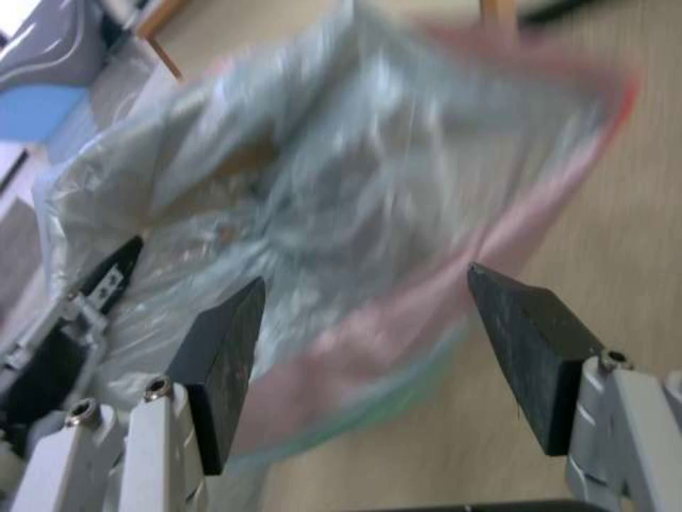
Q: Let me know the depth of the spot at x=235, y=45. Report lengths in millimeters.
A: 440 millimeters
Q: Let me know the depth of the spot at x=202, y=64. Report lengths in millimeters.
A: 471 millimeters
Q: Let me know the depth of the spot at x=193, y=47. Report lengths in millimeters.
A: 452 millimeters
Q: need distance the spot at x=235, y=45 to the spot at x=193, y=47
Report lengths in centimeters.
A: 6.1 centimeters
